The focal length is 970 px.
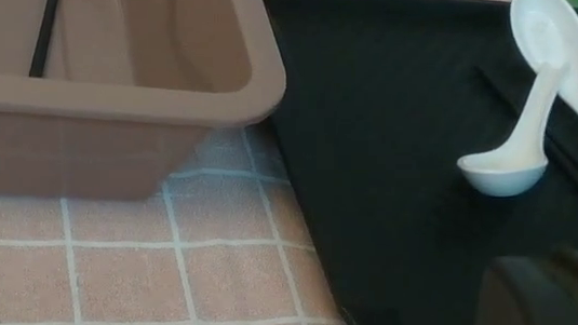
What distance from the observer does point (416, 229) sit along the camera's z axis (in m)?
0.480

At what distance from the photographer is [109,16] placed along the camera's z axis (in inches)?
20.49

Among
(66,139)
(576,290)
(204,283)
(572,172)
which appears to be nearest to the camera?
(576,290)

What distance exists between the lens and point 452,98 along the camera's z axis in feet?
1.860

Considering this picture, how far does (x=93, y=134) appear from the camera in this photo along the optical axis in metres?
0.369

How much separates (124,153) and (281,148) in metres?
0.087

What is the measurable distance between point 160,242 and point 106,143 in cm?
6.5

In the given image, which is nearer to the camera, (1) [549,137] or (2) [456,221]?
(2) [456,221]

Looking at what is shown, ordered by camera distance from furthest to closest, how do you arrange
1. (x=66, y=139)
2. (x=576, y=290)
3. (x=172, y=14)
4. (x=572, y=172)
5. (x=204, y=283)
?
(x=572, y=172) → (x=172, y=14) → (x=204, y=283) → (x=66, y=139) → (x=576, y=290)

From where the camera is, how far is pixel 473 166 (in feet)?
1.624

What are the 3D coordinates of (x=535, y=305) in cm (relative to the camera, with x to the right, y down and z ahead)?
(2.5, 1.5, 10.7)

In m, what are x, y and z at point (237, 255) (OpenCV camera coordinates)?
(-0.023, 0.041, 0.432)

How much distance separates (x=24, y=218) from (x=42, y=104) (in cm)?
9.2

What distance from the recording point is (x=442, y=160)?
0.525 m

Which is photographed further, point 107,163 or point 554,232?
point 554,232

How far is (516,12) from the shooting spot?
0.595 metres

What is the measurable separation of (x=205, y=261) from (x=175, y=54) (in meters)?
0.104

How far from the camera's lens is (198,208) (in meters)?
0.443

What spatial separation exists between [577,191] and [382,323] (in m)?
0.178

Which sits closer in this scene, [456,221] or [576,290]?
[576,290]

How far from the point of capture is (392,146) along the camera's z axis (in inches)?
20.39

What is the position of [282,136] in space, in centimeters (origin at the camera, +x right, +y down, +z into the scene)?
(-0.3, -1.2, 45.3)

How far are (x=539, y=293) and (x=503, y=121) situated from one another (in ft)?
1.530
